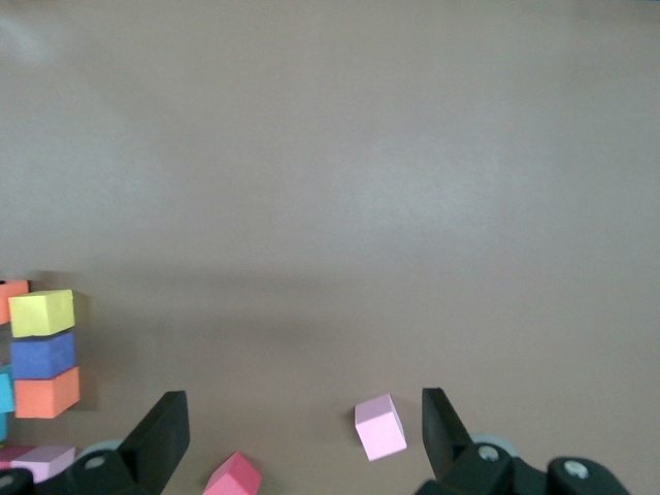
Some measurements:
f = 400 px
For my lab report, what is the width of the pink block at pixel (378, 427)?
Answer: 6 cm
